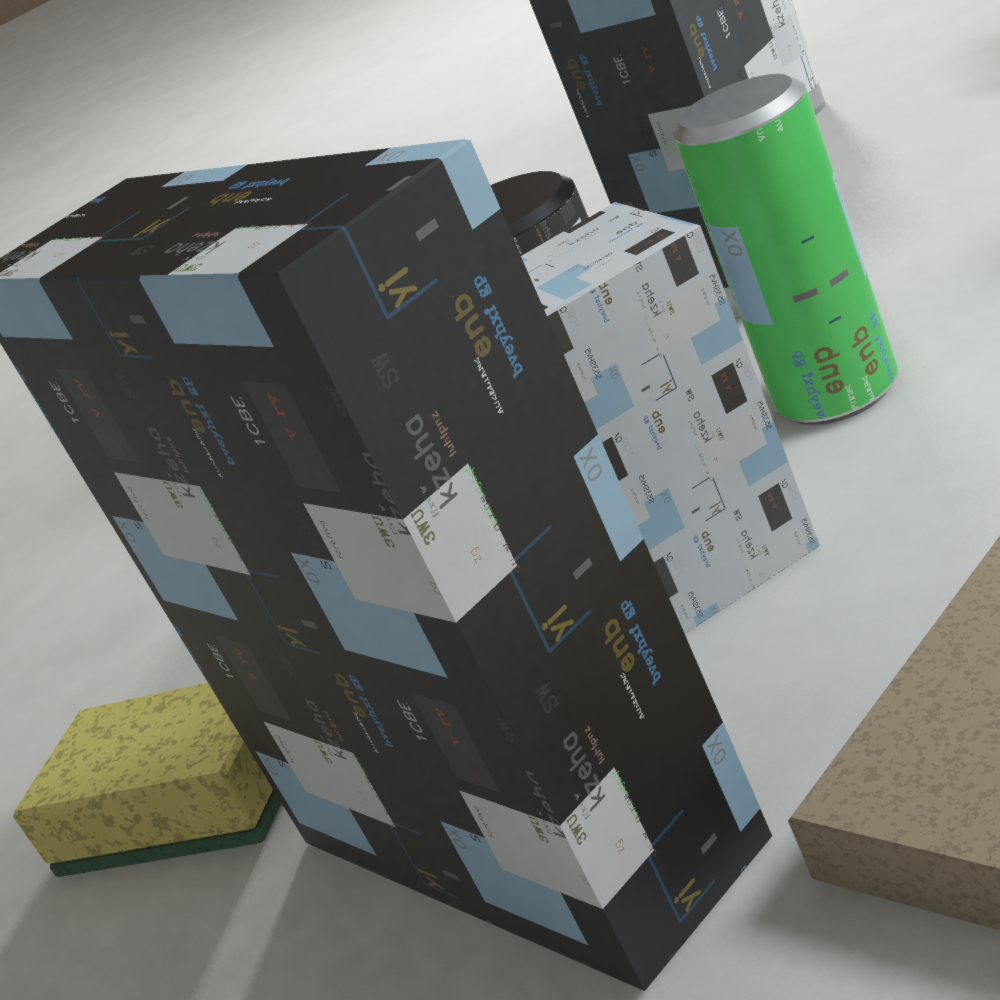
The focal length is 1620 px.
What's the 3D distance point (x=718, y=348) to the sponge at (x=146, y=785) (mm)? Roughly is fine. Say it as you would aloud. two hundred fifty millimetres
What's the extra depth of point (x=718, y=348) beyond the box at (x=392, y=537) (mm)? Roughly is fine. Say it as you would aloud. one hundred sixty-eight millimetres
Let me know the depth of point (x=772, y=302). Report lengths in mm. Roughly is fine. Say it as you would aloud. six hundred thirty-three millimetres
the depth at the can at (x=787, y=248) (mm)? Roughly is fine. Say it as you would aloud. six hundred nineteen millimetres
